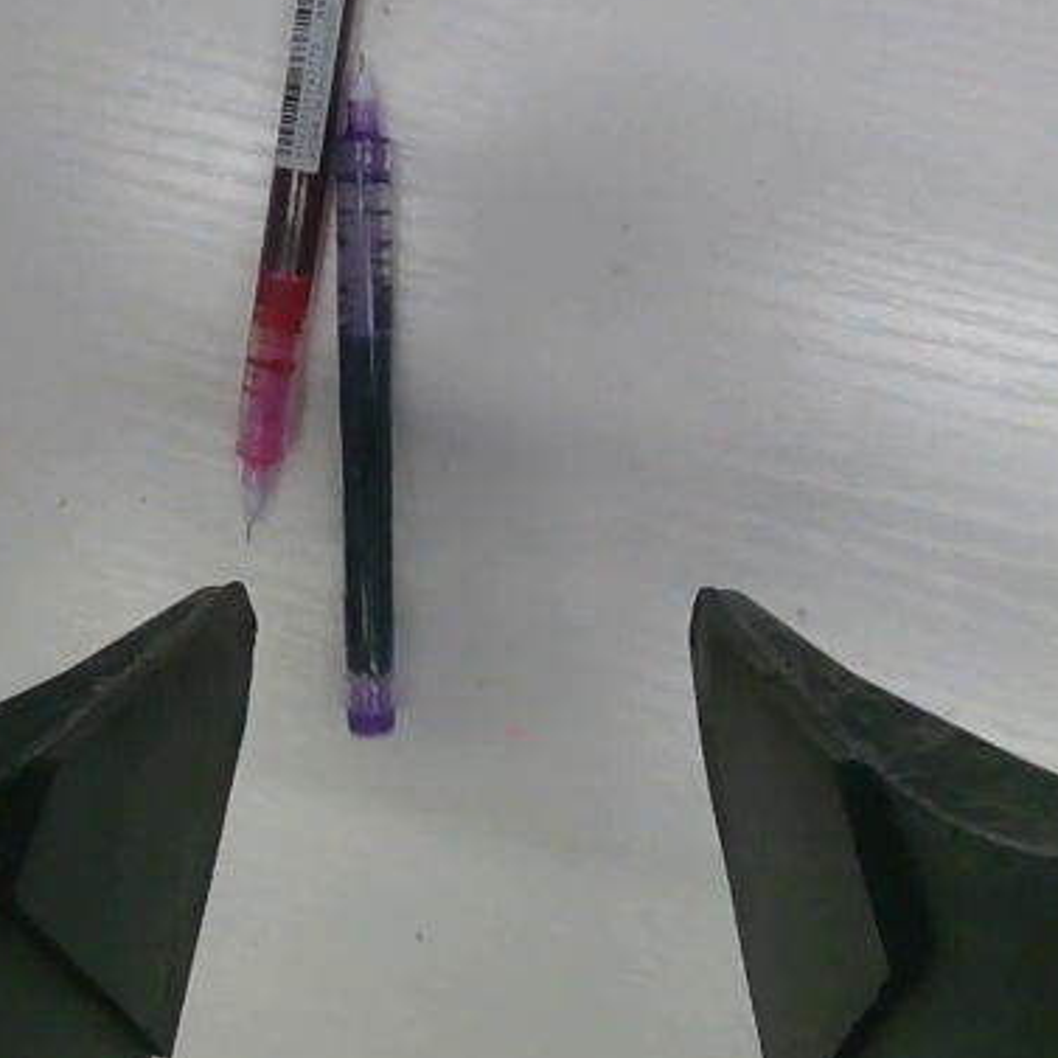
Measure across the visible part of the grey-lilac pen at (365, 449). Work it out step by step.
Actual span ≈ 12.3 cm
Edge pixels: (363, 60), (367, 736)
Span in the image = √((367 − 363)² + (736 − 60)²) = 676 px
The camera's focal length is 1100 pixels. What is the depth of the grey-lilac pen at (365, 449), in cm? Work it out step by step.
Distance from the camera = focal length × actual span ÷ span in the image = 1100 × 12.3 ÷ 676 = 20.0 cm
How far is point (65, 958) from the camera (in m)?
0.089
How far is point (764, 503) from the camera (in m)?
0.205
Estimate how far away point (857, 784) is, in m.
0.082
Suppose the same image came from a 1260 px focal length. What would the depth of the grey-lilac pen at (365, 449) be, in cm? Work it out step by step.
Distance from the camera = focal length × actual span ÷ span in the image = 1260 × 12.3 ÷ 676 = 22.9 cm
